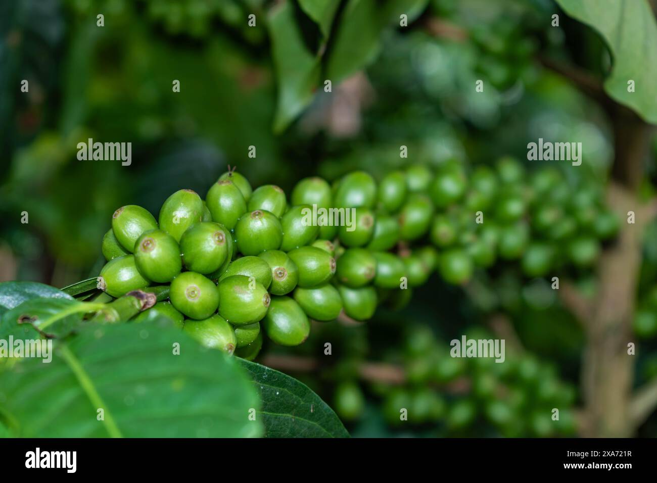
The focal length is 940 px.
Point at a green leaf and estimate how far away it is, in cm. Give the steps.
Position in the image: (292, 406)
Edge pixels: (240, 361), (347, 436)
Size in pixels = √((347 - 240)² + (436 - 361)²) = 131 px
Actual size ≈ 4.2 cm
Distance = focal length × actual size / size in pixels = 940 × 4.2 / 131 = 30.1 cm
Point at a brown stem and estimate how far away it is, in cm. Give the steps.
Position in the image: (613, 329)
Edge pixels: (603, 436), (624, 189)
Size in pixels = √((624 - 603)² + (436 - 189)²) = 248 px
Actual size ≈ 12.4 cm
Distance = focal length × actual size / size in pixels = 940 × 12.4 / 248 = 47.0 cm
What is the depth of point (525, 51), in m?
0.475
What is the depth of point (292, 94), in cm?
40.2
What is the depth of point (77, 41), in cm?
58.8
